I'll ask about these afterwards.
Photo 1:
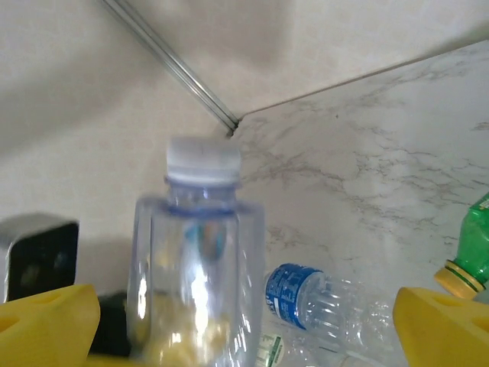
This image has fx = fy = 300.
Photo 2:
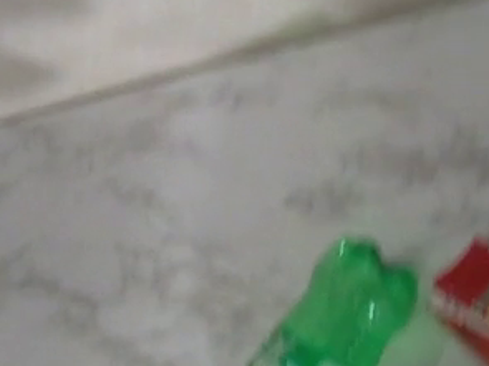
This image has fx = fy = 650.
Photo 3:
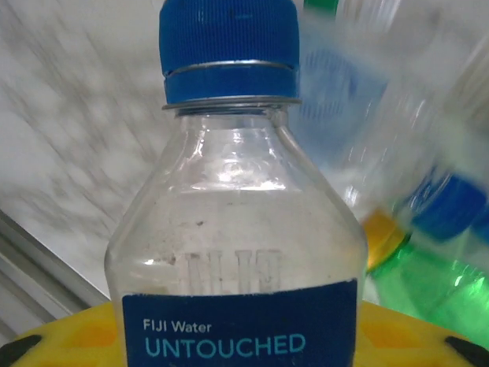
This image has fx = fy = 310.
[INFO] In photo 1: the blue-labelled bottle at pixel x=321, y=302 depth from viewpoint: 12 inches.
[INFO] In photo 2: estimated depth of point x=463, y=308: 12 inches.
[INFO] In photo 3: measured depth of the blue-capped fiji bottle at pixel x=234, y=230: 2 inches.
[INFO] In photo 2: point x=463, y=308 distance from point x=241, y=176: 10 inches.
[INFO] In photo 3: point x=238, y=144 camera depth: 3 inches.
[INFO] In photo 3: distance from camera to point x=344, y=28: 8 inches.
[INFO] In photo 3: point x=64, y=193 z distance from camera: 9 inches.
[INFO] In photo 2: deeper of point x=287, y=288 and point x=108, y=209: Point x=108, y=209.
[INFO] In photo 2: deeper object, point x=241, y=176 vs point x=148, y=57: Point x=148, y=57.
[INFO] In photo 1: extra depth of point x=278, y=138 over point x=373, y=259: 12 inches.
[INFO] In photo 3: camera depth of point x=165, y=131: 9 inches.
